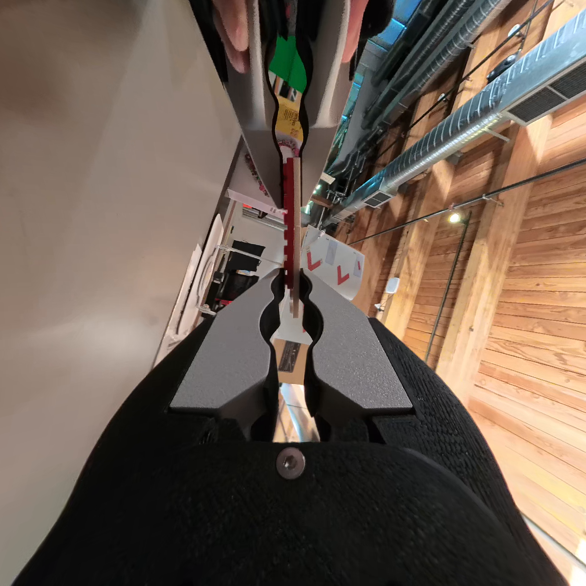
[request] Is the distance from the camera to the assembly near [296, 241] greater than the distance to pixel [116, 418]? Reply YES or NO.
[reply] YES
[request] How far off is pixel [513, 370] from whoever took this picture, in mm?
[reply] That's 2256 mm.
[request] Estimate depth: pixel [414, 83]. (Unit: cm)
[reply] About 482.5 cm from the camera.
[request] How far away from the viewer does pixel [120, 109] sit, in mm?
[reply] The depth is 119 mm.
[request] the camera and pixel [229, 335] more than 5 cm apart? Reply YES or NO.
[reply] YES
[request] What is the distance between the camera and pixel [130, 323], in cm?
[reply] The camera is 21.3 cm from pixel [130, 323].
